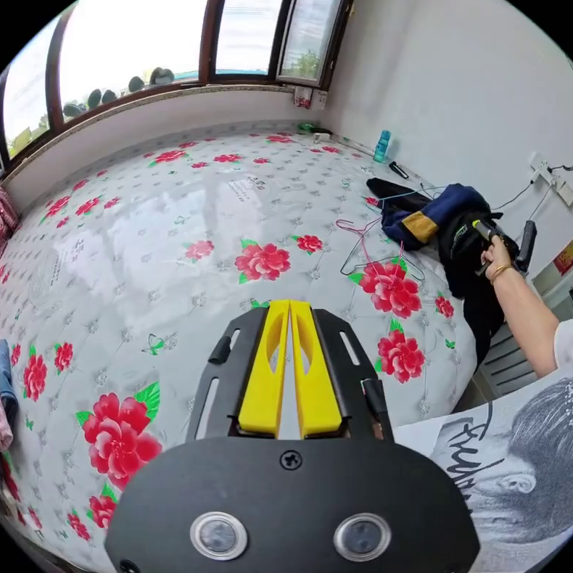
Between point column 154, row 175 and point column 247, row 422, the object deeper in the scene is point column 154, row 175.
The camera sees point column 252, row 124 at a depth of 1.298 m.
A straight line from point column 247, row 422 to point column 252, row 124 would be 1.816 m long.
Seen from the camera, point column 294, row 204 lies at a depth of 0.689 m.
Between point column 344, row 187 and point column 228, row 260, the one more in the foreground is point column 228, row 260.
From the viewpoint of this photo, point column 318, row 183 is 0.817 m away.
